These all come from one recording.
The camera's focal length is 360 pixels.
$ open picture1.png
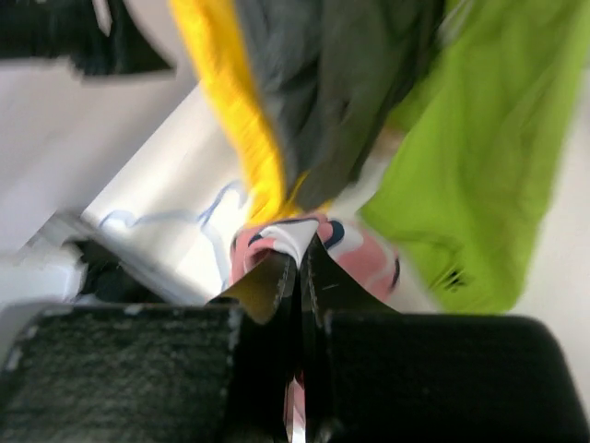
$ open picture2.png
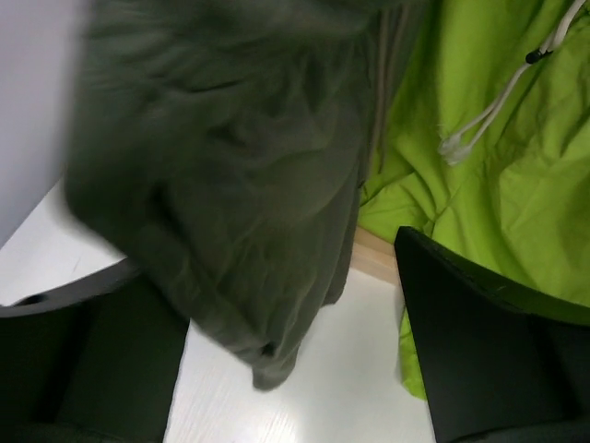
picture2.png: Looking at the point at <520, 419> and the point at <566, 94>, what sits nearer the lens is the point at <520, 419>.
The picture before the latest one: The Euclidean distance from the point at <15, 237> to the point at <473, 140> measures 825 mm.
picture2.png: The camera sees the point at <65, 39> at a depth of 569 mm.
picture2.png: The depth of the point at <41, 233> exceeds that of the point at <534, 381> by 498 mm.
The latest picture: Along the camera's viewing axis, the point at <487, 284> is 88 mm out.
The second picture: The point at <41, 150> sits 577 mm from the camera.
